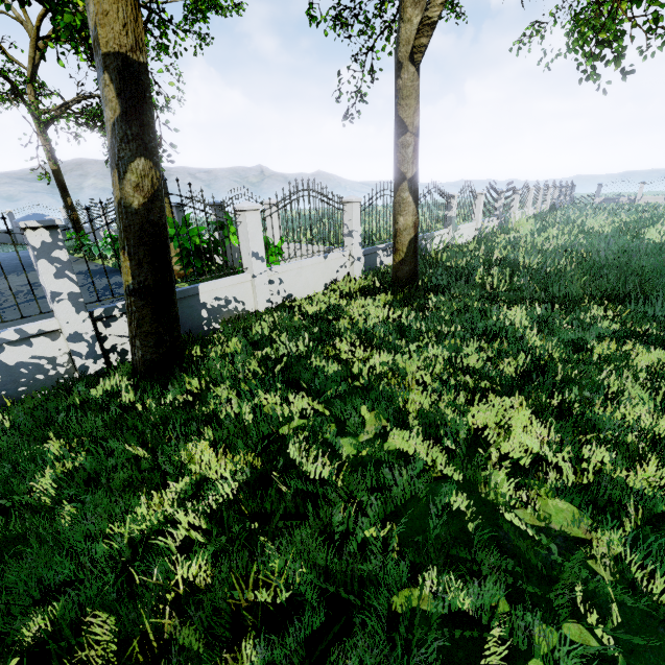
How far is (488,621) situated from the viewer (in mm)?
2175

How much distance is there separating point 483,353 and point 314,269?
4769mm

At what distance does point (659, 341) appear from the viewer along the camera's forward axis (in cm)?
485

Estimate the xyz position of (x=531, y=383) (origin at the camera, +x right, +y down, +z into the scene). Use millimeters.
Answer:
(2415, 617, 4039)

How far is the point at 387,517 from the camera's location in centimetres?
298

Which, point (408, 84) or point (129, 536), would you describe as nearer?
point (129, 536)

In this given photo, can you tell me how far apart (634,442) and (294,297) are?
252 inches

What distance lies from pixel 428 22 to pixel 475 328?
17.3ft

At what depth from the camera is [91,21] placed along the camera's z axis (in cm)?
353

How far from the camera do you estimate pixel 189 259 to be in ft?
35.0

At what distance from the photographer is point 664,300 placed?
640cm

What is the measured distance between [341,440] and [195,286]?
4034 mm

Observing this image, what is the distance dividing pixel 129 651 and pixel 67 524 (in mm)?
1248

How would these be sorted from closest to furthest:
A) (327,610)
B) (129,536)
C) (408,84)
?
(327,610) < (129,536) < (408,84)

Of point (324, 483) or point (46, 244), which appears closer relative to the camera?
point (324, 483)

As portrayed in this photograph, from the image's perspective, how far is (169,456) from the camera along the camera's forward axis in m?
3.21

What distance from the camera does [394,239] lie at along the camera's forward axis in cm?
752

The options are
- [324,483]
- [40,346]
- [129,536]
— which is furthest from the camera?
[40,346]

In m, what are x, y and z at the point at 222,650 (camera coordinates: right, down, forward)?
(-0.61, 1.76, 1.86)

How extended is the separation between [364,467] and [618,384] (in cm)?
325

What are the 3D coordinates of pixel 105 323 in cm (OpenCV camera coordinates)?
(-350, -15, 517)

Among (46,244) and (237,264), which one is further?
(237,264)

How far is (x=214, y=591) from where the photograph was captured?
208cm
